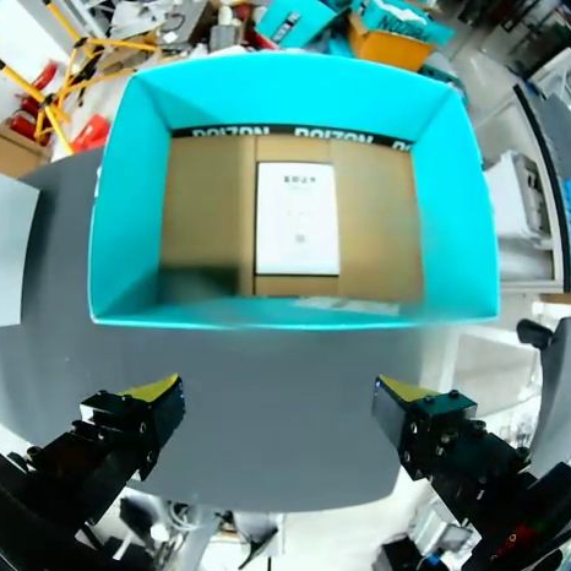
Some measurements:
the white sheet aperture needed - 112 mm.
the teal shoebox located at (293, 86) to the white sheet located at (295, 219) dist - 182 mm.
